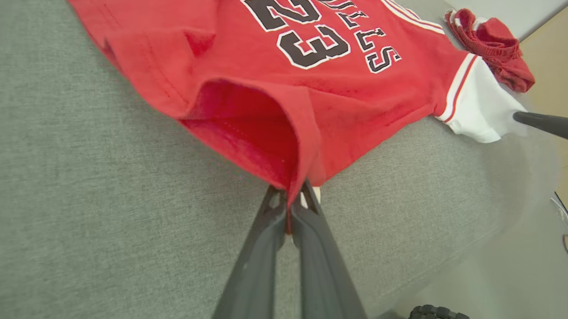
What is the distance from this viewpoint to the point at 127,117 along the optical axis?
13.7 cm

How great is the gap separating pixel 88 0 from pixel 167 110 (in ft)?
0.35

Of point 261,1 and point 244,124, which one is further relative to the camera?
point 261,1

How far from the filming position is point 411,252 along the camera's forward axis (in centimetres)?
19.5

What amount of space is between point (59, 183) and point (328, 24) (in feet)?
0.80

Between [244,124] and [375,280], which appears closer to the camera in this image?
[244,124]

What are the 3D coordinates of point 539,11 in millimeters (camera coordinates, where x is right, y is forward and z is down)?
(1098, 934, -638)

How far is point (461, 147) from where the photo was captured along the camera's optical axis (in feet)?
0.85

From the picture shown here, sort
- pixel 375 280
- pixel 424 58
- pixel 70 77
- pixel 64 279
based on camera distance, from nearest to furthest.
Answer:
pixel 64 279 < pixel 70 77 < pixel 375 280 < pixel 424 58

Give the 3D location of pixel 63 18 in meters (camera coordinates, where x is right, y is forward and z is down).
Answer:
(-0.141, 0.145, -0.090)

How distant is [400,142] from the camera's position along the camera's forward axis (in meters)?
0.22

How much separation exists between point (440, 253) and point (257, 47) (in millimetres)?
234

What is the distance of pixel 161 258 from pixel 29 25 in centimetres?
16.3

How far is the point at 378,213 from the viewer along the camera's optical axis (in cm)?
19.2

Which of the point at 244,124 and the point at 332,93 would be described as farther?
the point at 332,93

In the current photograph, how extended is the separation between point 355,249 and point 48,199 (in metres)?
0.18

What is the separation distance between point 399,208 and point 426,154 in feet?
0.23

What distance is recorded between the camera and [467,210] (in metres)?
0.23

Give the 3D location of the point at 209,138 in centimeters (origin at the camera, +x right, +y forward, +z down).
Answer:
(-4.3, 13.7, -1.2)

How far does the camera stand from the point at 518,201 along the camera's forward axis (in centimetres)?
27.4

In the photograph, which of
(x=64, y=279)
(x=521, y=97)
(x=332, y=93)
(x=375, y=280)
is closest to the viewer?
(x=64, y=279)

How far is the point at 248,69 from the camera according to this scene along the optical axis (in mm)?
176

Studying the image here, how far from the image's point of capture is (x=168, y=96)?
13.7cm
